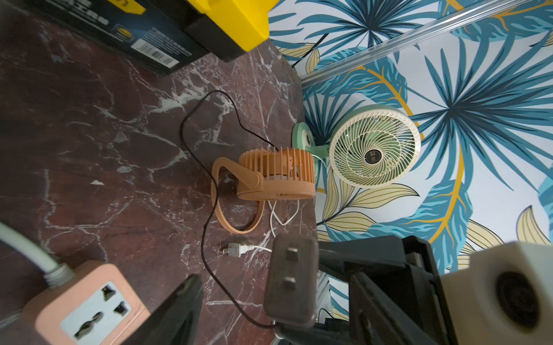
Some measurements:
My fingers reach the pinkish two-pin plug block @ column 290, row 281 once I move 8 mm right, 5 mm down and 3 mm forward.
